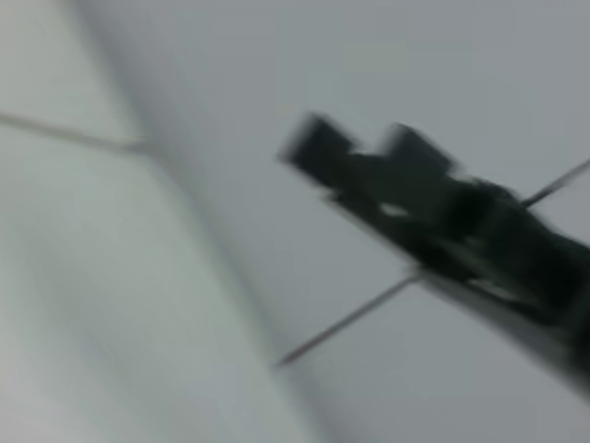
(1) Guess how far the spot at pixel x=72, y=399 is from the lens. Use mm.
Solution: approximately 510 millimeters
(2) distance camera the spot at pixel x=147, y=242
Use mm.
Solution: approximately 706 millimeters
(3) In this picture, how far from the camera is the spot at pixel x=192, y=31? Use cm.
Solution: approximately 81 centimeters
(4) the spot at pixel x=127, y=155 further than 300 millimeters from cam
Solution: yep
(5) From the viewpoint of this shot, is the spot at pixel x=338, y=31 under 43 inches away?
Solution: yep
